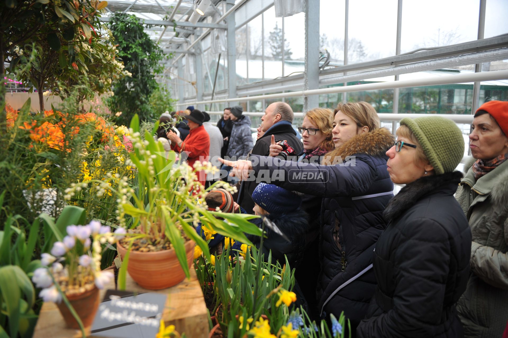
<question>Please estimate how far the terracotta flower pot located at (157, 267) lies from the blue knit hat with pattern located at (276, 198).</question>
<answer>0.87 meters.</answer>
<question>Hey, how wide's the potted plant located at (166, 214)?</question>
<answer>0.51 meters.</answer>
